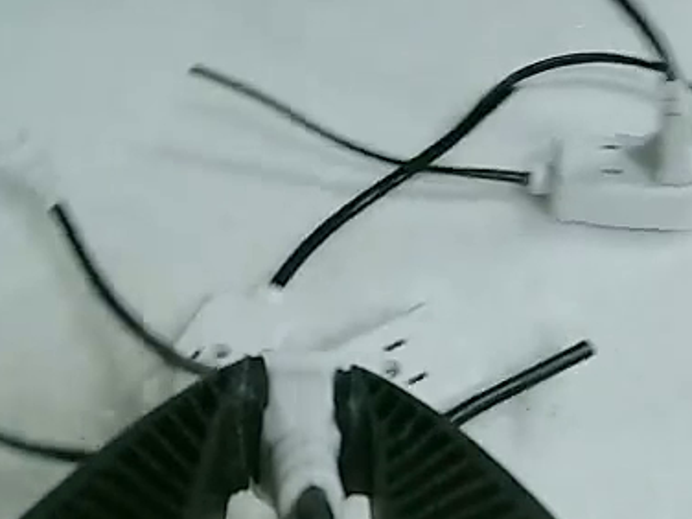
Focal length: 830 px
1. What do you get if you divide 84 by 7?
It's 12.
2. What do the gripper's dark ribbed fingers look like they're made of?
They look like they're made of black rubber or flexible plastic.
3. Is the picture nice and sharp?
No, it looks rather soft and grainy, with washed-out pale areas.
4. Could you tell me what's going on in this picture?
A dark ribbed two-fingered gripper holds a white plug-like piece over a white power strip, with black cords and another white outlet block lying on a pale surface.
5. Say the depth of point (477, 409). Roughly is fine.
Approx. 253 mm
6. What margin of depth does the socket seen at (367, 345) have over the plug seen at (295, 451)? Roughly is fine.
Approx. 151 mm
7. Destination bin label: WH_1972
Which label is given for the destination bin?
The destination bin label is WH_1972.
